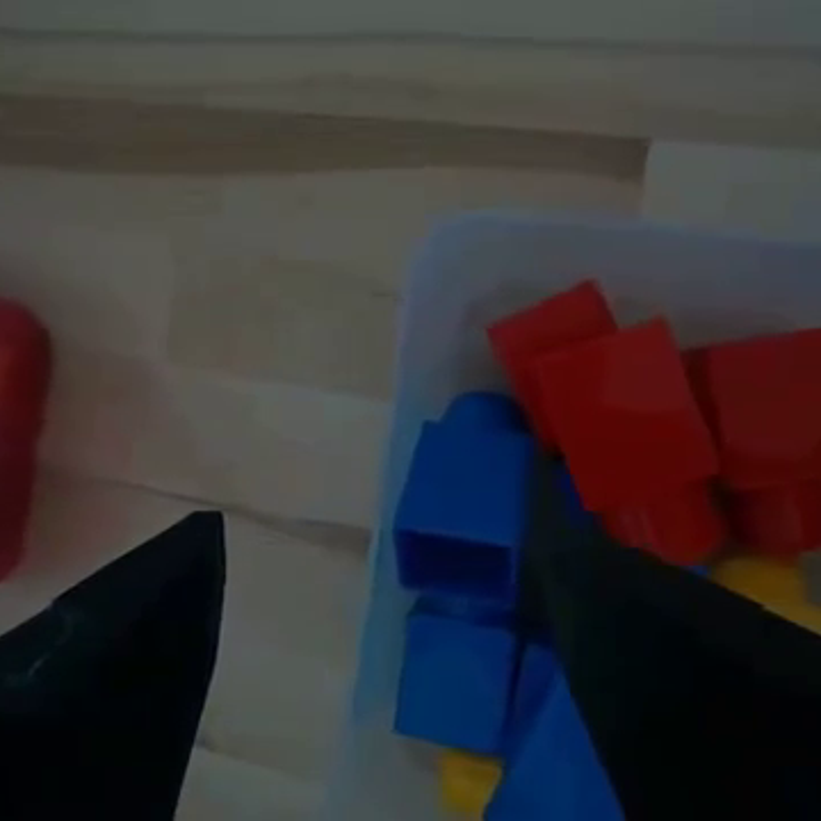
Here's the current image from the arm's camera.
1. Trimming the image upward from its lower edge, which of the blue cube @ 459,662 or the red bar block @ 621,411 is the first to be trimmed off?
the blue cube
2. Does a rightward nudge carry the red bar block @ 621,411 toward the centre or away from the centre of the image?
away from the centre
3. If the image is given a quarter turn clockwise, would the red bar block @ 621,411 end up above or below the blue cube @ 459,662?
below
